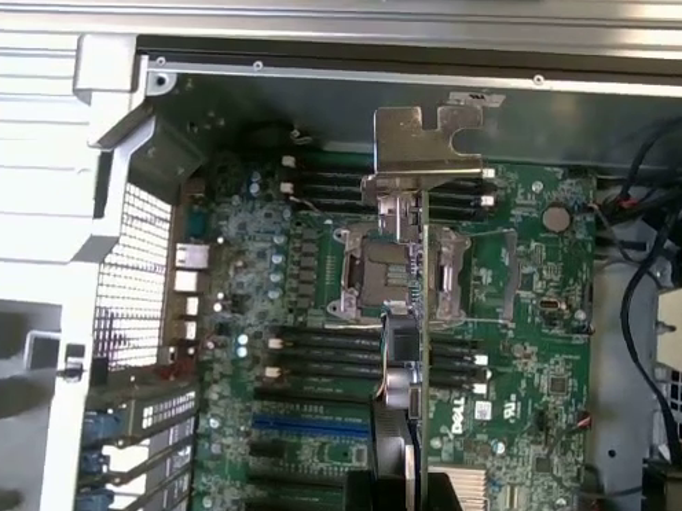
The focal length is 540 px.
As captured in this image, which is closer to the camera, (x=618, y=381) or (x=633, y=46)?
(x=618, y=381)

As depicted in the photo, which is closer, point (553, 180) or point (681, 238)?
point (681, 238)

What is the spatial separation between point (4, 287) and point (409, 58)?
1.251 ft

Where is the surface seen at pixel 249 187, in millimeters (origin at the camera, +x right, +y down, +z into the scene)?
(-70, -52, 422)

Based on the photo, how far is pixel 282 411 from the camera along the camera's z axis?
0.397 m

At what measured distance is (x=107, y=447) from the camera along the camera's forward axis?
29.8 centimetres

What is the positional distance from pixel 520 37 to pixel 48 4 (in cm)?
40.1

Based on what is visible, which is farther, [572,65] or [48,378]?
[48,378]

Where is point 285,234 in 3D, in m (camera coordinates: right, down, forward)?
(-0.042, -0.016, 0.414)

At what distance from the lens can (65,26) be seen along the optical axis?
475mm

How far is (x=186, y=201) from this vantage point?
407mm

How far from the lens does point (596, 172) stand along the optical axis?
397mm

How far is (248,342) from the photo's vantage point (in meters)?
0.406

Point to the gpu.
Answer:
(420, 345)

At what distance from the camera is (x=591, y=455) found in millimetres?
377

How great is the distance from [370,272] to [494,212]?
0.101 m

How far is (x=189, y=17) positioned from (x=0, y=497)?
16.26 inches

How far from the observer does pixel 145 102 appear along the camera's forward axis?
0.280 meters
